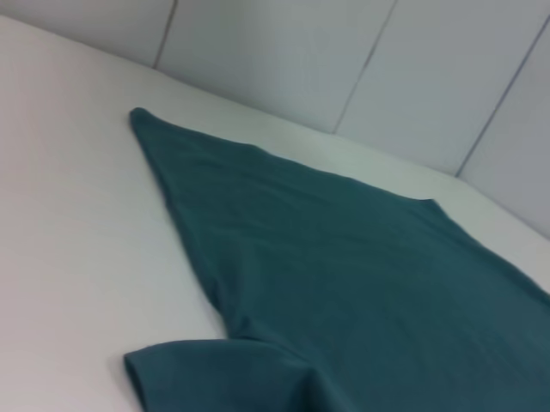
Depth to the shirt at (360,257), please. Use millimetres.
549 mm
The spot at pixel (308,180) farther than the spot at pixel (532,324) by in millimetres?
140 mm
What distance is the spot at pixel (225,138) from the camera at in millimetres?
750 mm
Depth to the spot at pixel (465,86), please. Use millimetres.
1196 mm
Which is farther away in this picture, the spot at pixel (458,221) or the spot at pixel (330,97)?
the spot at pixel (330,97)
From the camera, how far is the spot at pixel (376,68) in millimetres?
1093 mm
